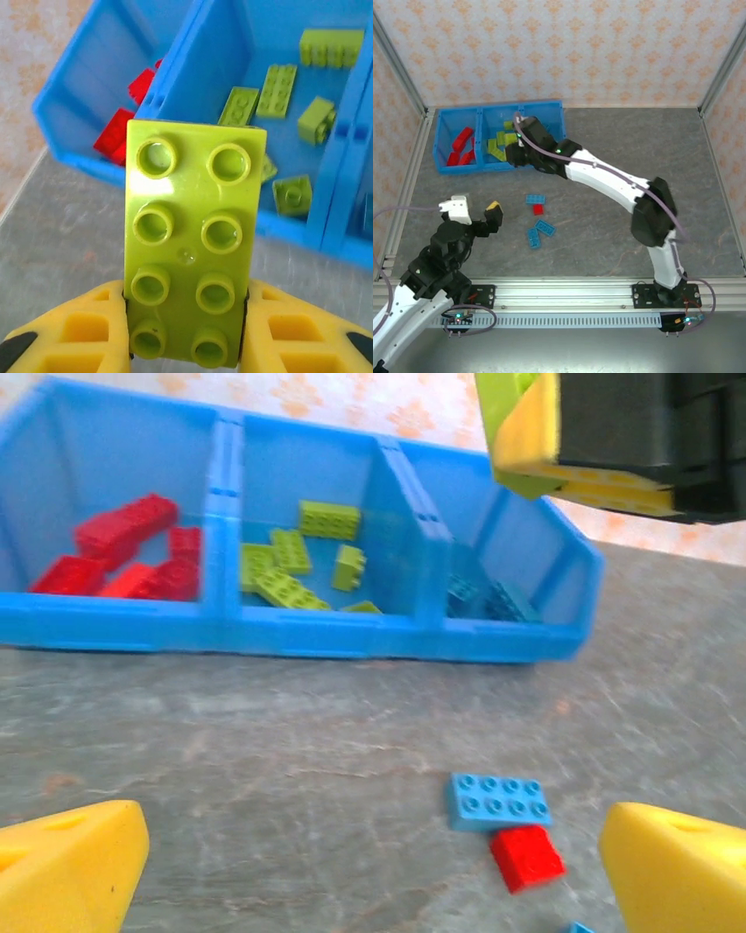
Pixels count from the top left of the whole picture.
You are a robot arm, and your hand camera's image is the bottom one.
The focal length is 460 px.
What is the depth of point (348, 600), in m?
0.44
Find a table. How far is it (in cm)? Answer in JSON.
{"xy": [233, 758], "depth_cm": 29.8}
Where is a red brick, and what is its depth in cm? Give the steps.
Position in the image: (527, 857)
Edges: (499, 868), (552, 843)
Apparent size = sqrt((552 - 499)^2 + (868 - 843)^2) = 59 px
Physical size: about 3.6 cm
Distance from the camera = focal length * physical size / apparent size = 460 * 3.6 / 59 = 28.1 cm
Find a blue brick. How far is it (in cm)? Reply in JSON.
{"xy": [499, 800], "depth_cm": 29.4}
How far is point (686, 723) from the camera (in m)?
0.43
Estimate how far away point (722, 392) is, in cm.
13.6
